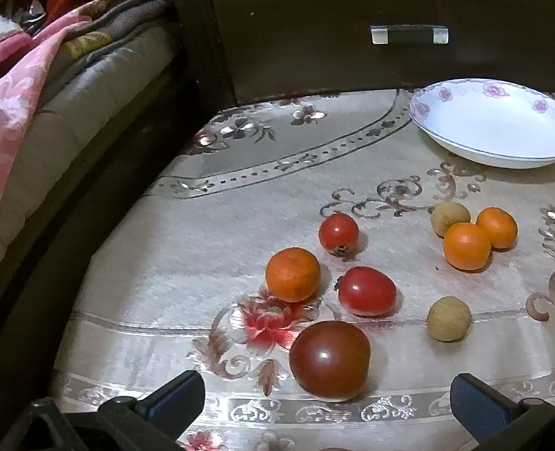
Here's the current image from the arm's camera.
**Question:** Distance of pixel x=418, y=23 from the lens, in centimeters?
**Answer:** Around 37.4 cm.

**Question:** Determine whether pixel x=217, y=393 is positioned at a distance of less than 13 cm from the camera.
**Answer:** No.

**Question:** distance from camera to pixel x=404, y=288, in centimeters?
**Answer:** Around 22.6 cm.

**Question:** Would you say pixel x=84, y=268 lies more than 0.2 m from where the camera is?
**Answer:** Yes.

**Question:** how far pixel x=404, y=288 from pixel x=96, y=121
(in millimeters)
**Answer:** Around 291 mm.

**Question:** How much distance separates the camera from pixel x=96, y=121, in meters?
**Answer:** Around 0.305 m.

